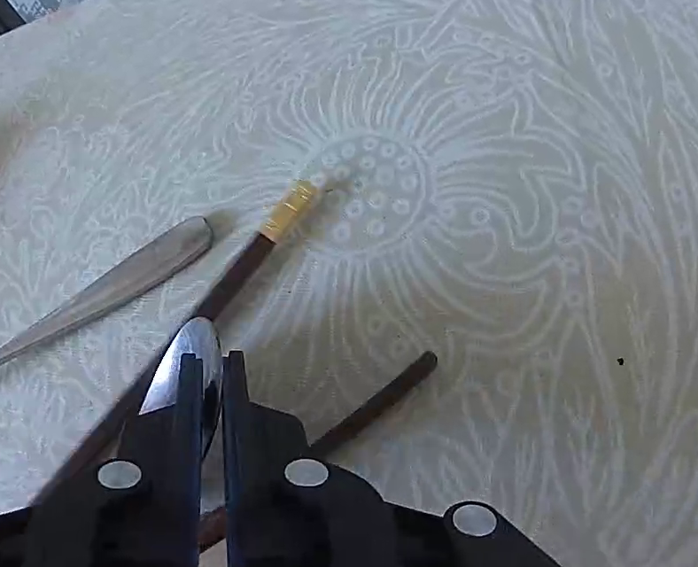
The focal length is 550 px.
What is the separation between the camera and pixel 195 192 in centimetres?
19.1

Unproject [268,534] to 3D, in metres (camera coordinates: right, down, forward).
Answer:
(-0.010, 0.038, 0.075)

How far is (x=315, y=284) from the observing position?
0.160 metres

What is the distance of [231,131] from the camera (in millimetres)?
201

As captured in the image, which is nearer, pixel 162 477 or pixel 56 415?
pixel 162 477

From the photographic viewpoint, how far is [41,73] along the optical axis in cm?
27.5

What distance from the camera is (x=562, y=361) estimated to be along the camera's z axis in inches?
5.22

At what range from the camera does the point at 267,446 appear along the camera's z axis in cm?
9.3

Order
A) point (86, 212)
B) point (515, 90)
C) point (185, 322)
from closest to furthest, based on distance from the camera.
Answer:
point (185, 322) < point (515, 90) < point (86, 212)

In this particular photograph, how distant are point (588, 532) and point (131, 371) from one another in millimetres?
139

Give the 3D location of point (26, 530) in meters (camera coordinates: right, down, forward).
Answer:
(-0.046, 0.040, 0.066)

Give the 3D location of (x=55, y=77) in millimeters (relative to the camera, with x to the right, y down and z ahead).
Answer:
(-167, -120, 265)

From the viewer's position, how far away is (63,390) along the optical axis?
0.531ft

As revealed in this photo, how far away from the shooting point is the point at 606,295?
0.450ft

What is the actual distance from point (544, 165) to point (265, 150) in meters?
0.098

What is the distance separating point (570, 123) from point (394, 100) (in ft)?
0.210

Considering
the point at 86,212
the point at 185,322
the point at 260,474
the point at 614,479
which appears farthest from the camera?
the point at 86,212

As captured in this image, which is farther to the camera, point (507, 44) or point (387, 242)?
point (507, 44)

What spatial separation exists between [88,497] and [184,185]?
14.4cm

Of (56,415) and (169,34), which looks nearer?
(56,415)

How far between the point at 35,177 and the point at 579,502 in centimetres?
25.2

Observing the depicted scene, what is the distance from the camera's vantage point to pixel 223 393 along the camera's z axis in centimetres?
10.6

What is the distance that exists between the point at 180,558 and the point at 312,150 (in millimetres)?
147
